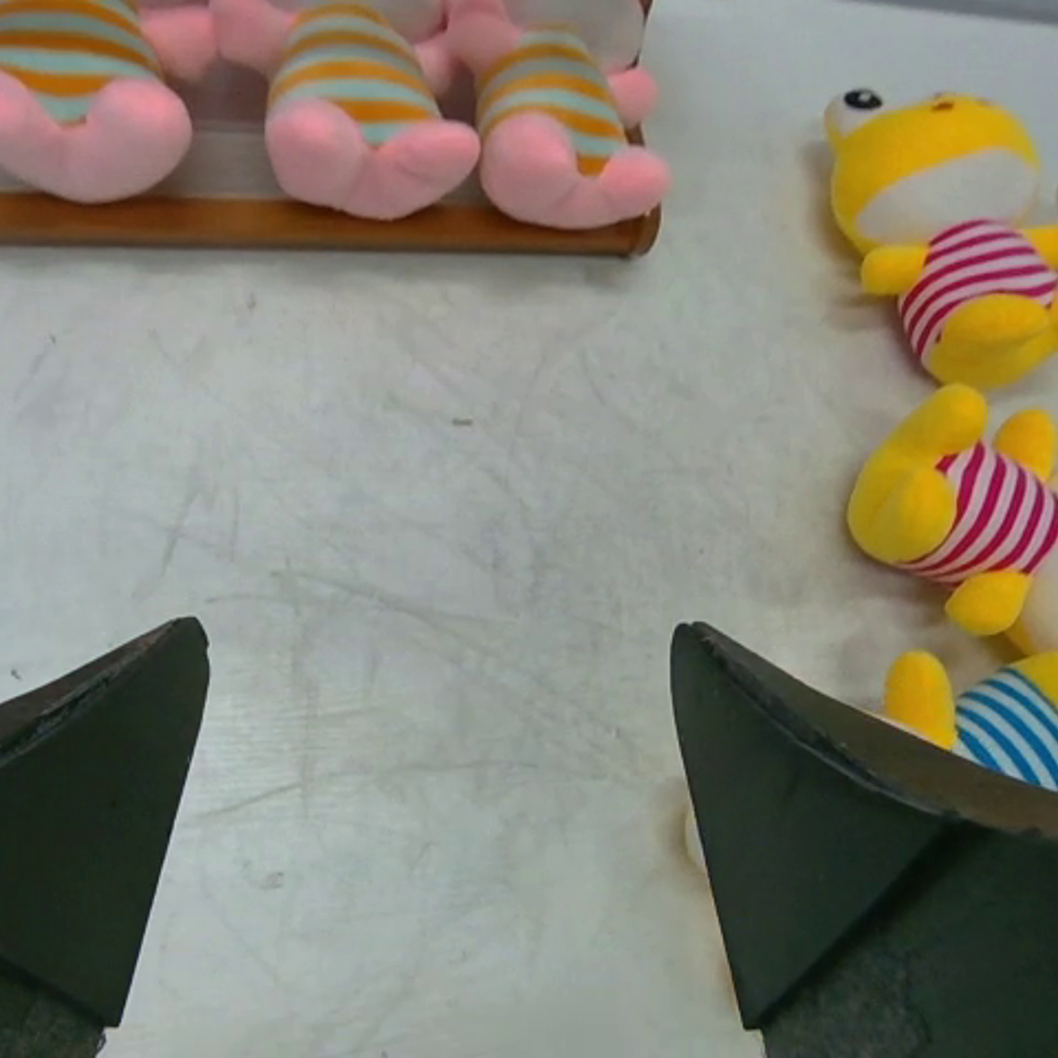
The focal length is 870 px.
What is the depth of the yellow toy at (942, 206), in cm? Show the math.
True size ≈ 19.1 cm
Edges: (873, 93), (1039, 363)
Size in the image = √((1039 − 873)² + (363 − 93)²) = 317 px
Depth = focal length × true size ÷ size in the image = 870 × 19.1 ÷ 317 = 52.4 cm
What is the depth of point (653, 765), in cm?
40.0
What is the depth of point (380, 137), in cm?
38.9
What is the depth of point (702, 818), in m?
0.130
